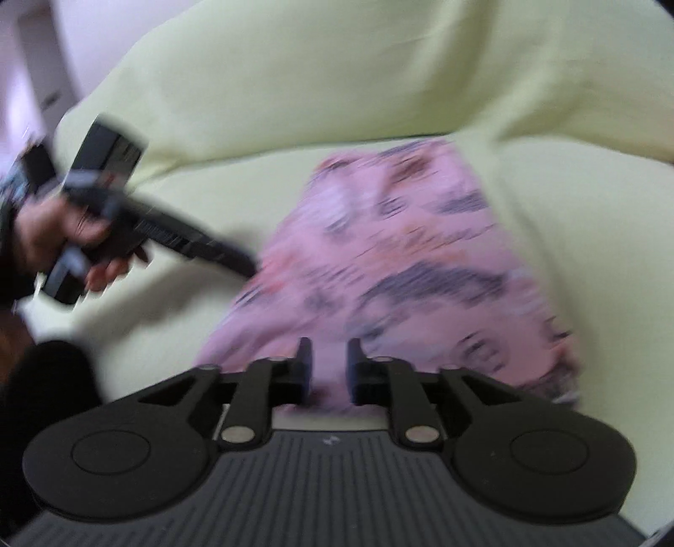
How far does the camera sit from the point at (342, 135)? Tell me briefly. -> Somewhere near 24.4 inches.
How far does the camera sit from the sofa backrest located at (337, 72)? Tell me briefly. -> Somewhere near 20.7 inches.
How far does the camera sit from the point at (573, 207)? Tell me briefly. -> Somewhere near 10.2 inches.
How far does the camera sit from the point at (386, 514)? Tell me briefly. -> Somewhere near 1.4 inches.
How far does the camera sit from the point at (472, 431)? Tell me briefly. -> Somewhere near 2.1 inches.
